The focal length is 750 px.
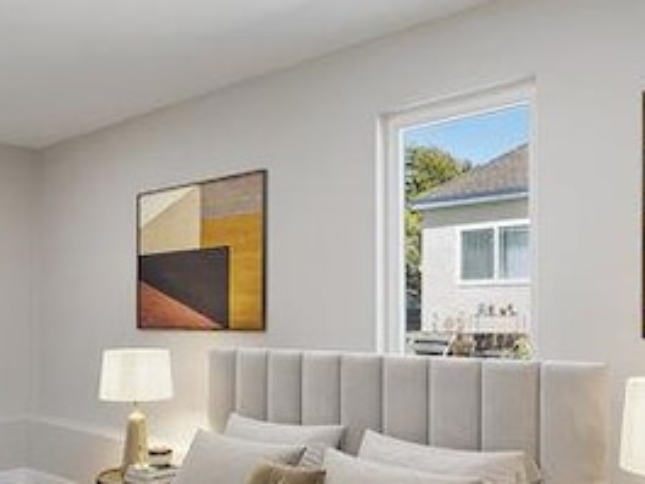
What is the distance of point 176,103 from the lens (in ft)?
15.7

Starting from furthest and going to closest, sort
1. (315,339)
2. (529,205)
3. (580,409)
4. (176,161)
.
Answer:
1. (176,161)
2. (315,339)
3. (529,205)
4. (580,409)

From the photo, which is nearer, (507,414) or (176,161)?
(507,414)

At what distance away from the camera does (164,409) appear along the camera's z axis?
4.62 meters

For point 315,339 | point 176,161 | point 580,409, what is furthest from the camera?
point 176,161

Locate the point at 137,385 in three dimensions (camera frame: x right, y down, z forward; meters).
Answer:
(-1.02, 0.80, 4.04)

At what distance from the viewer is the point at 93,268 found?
5.35 meters

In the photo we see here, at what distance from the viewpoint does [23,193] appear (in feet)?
19.3

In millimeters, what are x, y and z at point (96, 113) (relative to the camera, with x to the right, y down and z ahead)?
(-1484, -823, 5006)

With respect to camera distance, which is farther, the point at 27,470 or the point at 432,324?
the point at 27,470

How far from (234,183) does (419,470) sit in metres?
2.16

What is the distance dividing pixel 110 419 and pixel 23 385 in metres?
1.11

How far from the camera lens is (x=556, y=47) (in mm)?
3029

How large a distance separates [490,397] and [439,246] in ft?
2.82

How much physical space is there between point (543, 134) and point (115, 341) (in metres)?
3.29

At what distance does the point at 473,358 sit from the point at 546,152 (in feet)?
2.86

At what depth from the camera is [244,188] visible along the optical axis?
424cm

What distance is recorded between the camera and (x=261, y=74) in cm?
421

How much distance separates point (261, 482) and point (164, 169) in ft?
8.38

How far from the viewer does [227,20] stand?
11.5ft

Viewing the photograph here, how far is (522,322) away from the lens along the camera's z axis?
10.1 ft

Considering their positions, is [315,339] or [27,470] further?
[27,470]

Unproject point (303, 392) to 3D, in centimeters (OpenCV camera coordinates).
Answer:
(-9, 73, 350)
